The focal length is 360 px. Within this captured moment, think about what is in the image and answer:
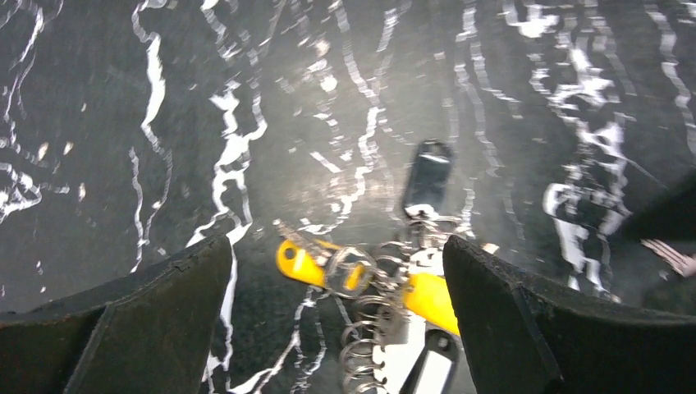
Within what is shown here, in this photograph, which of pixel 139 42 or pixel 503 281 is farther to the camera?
pixel 139 42

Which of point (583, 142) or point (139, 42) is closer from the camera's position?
point (139, 42)

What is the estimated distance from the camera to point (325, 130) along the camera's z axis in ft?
0.640

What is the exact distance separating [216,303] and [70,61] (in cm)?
15.5

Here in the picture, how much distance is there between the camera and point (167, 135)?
0.606 ft

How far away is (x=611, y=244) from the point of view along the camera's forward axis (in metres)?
0.207

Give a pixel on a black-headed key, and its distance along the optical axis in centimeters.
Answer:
[428, 176], 19.9 centimeters

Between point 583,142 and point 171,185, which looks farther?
point 583,142

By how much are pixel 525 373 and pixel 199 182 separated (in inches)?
6.41

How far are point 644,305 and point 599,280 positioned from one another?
0.104 feet

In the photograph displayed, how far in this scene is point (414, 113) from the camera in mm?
202

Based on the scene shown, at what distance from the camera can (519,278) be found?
0.312 feet

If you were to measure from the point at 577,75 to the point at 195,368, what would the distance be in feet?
0.842

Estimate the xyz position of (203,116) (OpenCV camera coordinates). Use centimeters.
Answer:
(-7.3, -4.4, 18.8)

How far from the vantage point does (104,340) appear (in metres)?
0.070

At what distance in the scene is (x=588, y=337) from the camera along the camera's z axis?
0.062m

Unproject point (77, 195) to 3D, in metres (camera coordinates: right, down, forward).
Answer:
(-0.133, -0.002, 0.176)

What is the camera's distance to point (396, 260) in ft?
0.627
